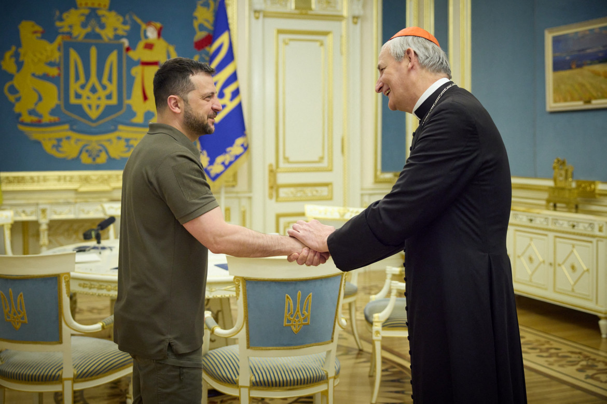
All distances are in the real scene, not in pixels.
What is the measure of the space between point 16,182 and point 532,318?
5.06 m

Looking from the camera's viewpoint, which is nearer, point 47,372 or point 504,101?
point 47,372

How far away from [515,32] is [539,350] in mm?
3381

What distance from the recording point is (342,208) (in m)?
4.27

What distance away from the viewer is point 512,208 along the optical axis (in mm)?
5035

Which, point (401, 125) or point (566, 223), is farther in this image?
point (401, 125)

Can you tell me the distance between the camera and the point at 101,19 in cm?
572

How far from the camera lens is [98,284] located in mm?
2764

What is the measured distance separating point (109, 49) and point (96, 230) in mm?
2990

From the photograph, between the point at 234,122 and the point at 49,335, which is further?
the point at 234,122

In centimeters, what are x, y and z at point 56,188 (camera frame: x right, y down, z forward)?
(-250, -13, 554)

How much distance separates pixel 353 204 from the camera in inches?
262

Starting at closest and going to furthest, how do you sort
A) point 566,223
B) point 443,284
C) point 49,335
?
point 443,284
point 49,335
point 566,223

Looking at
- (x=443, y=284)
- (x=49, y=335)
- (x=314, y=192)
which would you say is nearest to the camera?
(x=443, y=284)

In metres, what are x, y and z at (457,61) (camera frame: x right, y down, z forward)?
(1.82, -1.66, 6.49)

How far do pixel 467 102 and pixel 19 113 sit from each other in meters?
5.28

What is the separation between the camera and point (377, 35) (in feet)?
21.6

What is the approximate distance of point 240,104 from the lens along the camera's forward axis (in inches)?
225

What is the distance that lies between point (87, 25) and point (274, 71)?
203 centimetres

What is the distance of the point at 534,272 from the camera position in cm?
480

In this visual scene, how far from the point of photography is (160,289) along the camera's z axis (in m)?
1.60

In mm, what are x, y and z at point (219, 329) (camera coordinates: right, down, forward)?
(-355, 541, 2320)

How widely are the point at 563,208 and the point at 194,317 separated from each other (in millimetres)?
4176
